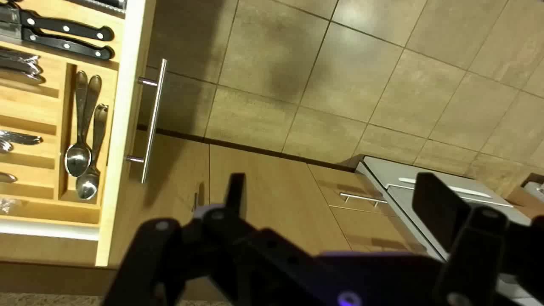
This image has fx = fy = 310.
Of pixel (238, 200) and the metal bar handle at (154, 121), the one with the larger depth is the metal bar handle at (154, 121).
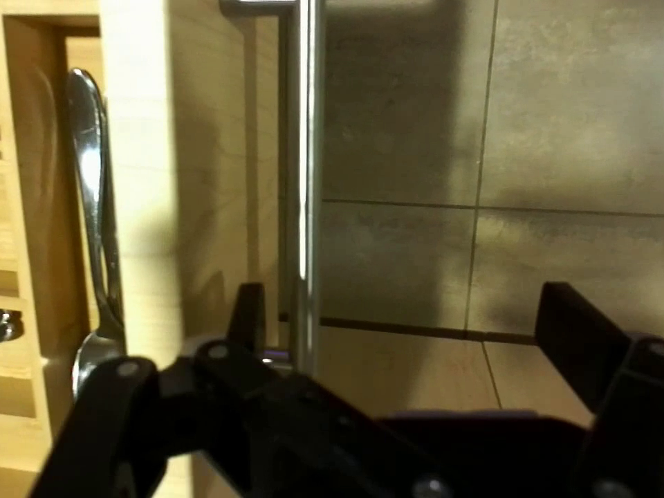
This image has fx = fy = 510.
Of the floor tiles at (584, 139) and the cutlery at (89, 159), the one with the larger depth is the floor tiles.
